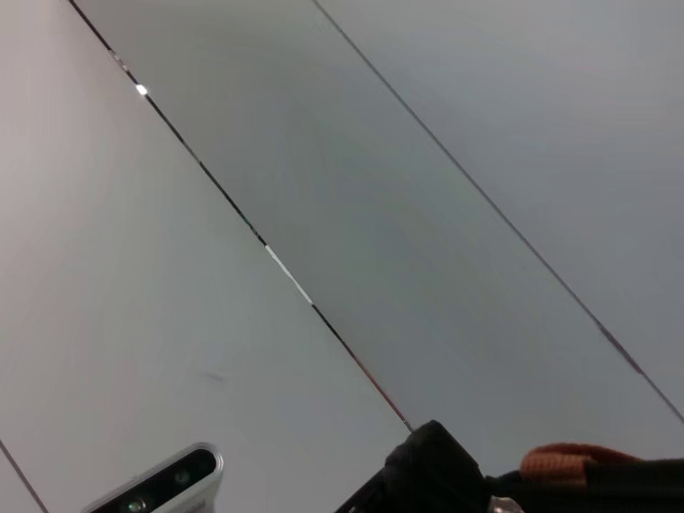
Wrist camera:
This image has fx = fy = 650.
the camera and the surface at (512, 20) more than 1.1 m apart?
no
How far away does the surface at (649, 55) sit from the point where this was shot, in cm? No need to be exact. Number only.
41
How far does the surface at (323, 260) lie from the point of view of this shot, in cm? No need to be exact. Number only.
80
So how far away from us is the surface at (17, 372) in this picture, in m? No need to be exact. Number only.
0.77
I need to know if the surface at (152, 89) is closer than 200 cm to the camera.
yes
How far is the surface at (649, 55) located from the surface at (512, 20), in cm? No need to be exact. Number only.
10
